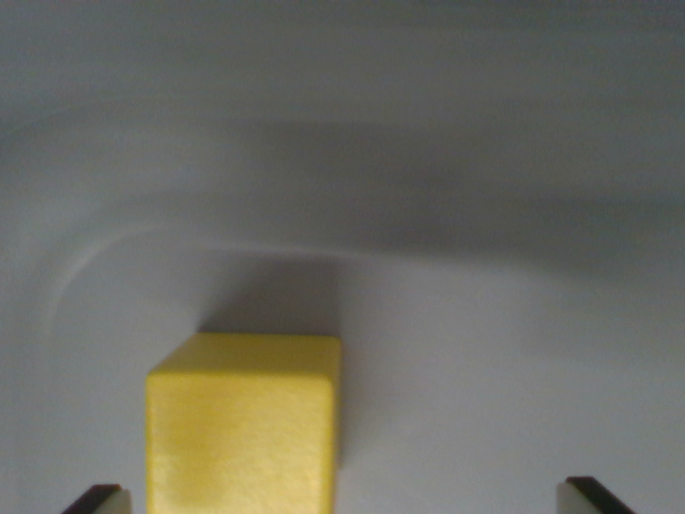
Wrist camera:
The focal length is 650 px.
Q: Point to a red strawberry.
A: Red strawberry not visible.
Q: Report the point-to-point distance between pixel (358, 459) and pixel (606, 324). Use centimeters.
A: 8.5 cm.
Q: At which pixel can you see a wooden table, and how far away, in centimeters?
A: Not in frame.
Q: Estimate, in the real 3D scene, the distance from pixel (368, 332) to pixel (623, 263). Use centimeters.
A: 7.7 cm.
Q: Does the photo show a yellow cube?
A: Yes.
